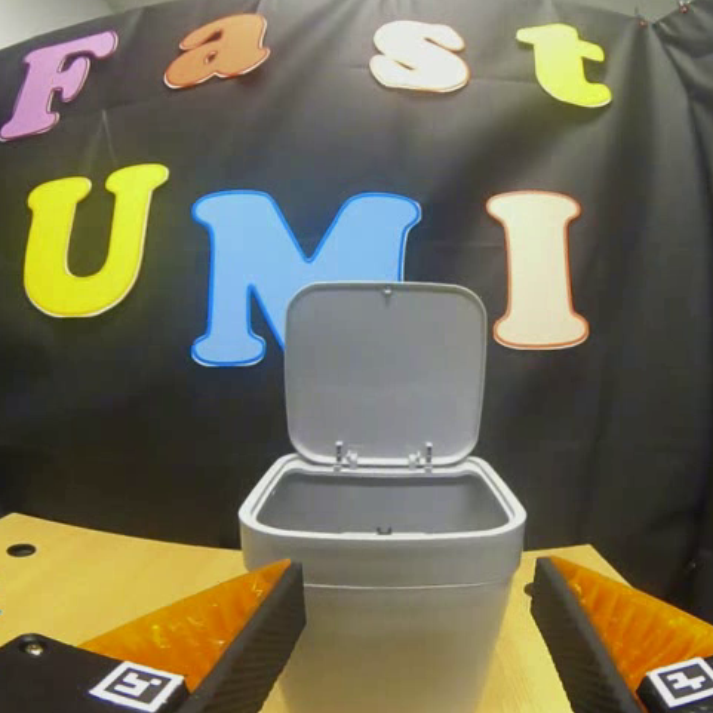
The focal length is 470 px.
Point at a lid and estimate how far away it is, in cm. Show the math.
Location: (383, 359)
Opposite edges: (285, 374), (483, 374)
Size in the image = 483 - 285 = 198 px
True size: about 19.7 cm
Depth = focal length * true size / size in the image = 470 * 19.7 / 198 = 46.8 cm
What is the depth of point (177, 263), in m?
0.666
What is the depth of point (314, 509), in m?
0.461
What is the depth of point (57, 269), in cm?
62.6
